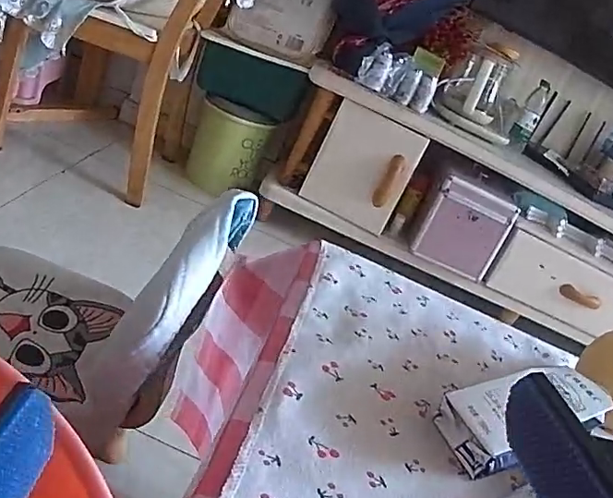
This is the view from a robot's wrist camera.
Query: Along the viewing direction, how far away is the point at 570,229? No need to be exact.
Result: That's 1.46 metres.
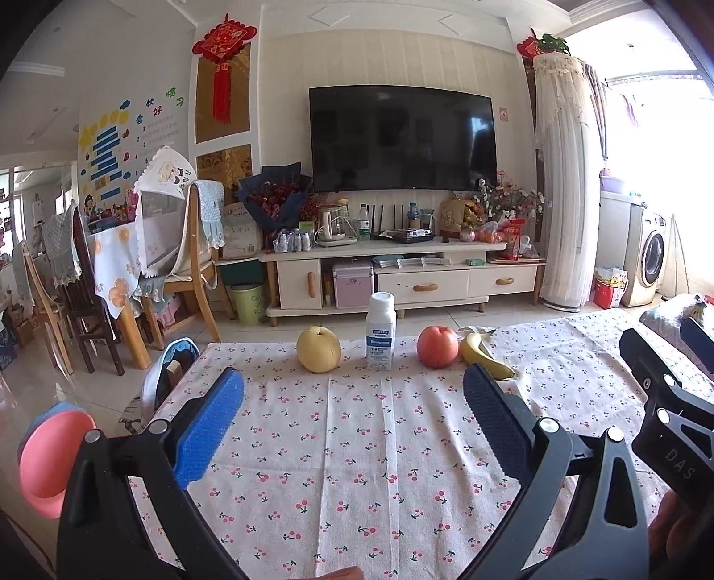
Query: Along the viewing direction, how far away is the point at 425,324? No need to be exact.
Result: That's 1.52 metres.
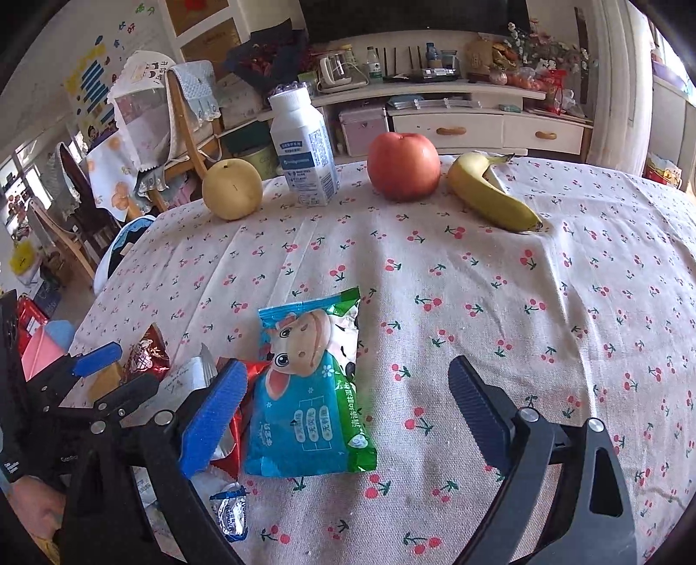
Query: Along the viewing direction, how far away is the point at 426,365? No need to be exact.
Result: That's 0.15 metres.
